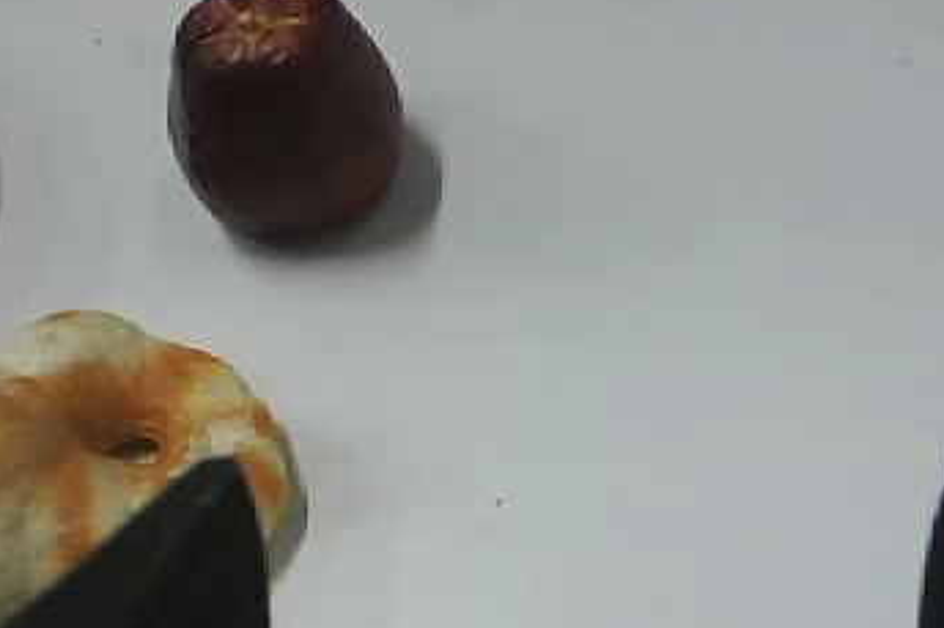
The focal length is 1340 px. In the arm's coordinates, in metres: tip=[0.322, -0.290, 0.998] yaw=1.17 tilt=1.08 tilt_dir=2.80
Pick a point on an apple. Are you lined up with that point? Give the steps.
Apple: pixel (286, 105)
Spot straight below the gripper: below the picture
Error right in the picture ≈ -0.101 m
Error up in the picture ≈ 0.220 m
Picture right, in the arm's axes = (cos(yaw), sin(yaw)) = (cos(1.17), sin(1.17)) = (0.390, 0.921)
Picture up, in the arm's axes = (-sin(yaw), cos(yaw)) = (-0.921, 0.390)
Move = error right * picture right + error up * picture up = -0.101 * (0.390, 0.921) + 0.220 * (-0.921, 0.390) = (-0.242, -0.007) m
Goal = tip + move = (0.322, -0.290) + (-0.242, -0.007) = (0.080, -0.297) m
Length of the move = sqrt((-0.242)^2 + (-0.007)^2) = 0.242 m
Lined up (within 0.02 m)? 0.242 >= 0.02, so no
